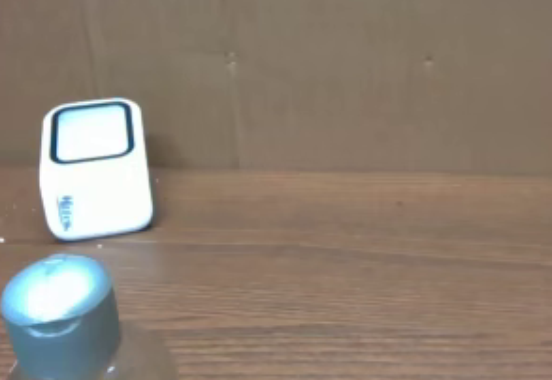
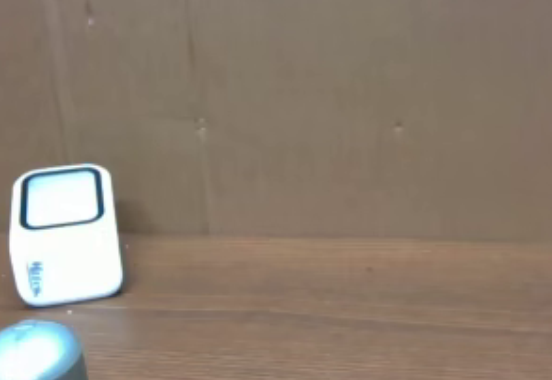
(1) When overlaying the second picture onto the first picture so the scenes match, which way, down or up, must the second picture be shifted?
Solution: Up
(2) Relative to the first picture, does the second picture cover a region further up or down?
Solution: Up
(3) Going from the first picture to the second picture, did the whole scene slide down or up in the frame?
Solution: Down
